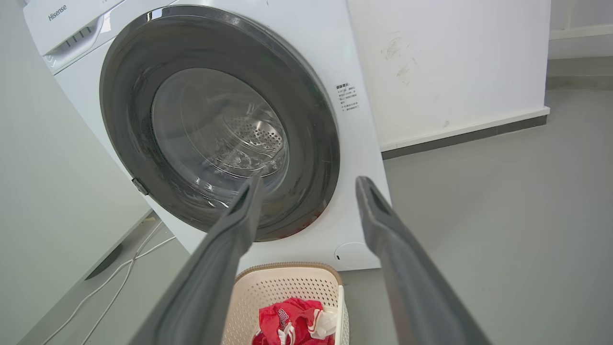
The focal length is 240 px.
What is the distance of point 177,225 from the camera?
2.186ft

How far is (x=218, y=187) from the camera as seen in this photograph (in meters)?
0.603

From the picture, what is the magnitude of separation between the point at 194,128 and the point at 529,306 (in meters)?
0.818

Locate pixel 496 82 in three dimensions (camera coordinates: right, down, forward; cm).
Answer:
(73.1, -33.6, 86.9)

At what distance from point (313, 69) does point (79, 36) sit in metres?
0.437

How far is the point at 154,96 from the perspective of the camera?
1.495ft

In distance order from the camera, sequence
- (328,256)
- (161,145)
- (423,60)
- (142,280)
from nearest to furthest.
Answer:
(161,145), (328,256), (423,60), (142,280)

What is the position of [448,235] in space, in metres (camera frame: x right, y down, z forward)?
(0.423, 0.185, 0.681)

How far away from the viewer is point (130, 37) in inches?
14.15

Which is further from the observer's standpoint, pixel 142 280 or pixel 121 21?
pixel 142 280

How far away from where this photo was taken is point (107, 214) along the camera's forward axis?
1.182 meters

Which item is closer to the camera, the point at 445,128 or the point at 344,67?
the point at 344,67

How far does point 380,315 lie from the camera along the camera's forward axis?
0.568m

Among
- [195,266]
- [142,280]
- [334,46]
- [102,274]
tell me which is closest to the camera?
[195,266]

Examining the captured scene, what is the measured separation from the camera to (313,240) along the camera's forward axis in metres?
0.608

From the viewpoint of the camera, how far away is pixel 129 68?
40.0cm

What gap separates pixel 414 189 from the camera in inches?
34.95

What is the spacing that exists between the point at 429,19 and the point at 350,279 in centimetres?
89.5

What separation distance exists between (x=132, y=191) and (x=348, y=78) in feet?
4.657

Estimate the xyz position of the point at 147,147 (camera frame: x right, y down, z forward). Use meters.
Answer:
(-0.343, -0.053, 0.517)

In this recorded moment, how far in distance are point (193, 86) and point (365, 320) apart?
646 millimetres

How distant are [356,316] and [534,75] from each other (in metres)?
1.053

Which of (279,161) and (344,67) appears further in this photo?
(279,161)
